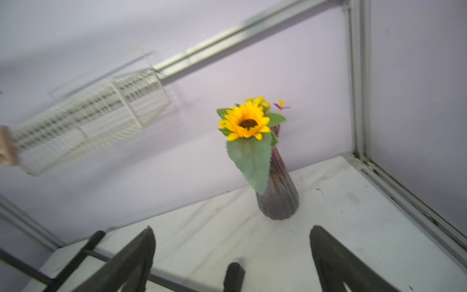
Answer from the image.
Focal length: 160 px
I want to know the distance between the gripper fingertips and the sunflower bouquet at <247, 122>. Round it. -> 0.21 meters.
